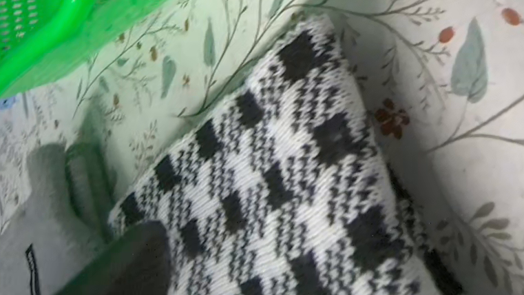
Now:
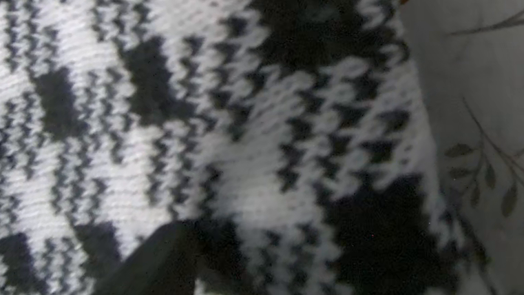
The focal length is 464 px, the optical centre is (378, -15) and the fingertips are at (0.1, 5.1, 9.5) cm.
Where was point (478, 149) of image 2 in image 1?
[450, 222]
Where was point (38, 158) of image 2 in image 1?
[222, 248]
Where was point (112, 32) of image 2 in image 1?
[259, 164]
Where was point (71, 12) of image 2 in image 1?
[241, 158]
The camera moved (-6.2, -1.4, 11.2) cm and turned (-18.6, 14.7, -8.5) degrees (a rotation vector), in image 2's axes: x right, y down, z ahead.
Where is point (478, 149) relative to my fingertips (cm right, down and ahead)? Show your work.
In image 1: (450, 222)
Lens distortion: small
Without the rotation = (450, 222) rotated by (18.6, -14.7, 8.5) degrees = (307, 53)
Shift in x = 307 - 478 = -171 px
Pixels from centre = 307 - 378 = -71 px
Depth = (focal length * move right - pixels from centre * move ahead) / shift = (464 * (-6.2) - (-71) * 11.2) / (-171) = (-2876.8 - (-795.2)) / (-171) = -2081.6 / (-171) = 12.2 cm
Right of the camera ≈ 2.6 cm
Down from the camera ≈ 4.0 cm
Offset = (right, down, depth) - fingertips = (2.6, 4.0, 12.2) - (0.1, 5.1, 9.5) = (2.5, -1.1, 2.7) cm
Between the fingers? no
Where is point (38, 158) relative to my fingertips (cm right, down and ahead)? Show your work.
In image 1: (222, 248)
Lens distortion: small, but non-square pixels can throw off triangulation
Estimated depth ≈ 12.7 cm
Right of the camera ≈ -9.3 cm
Down from the camera ≈ 4.4 cm
Offset = (right, down, depth) - fingertips = (-9.3, 4.4, 12.7) - (0.1, 5.1, 9.5) = (-9.4, -0.7, 3.2) cm
Between the fingers? no
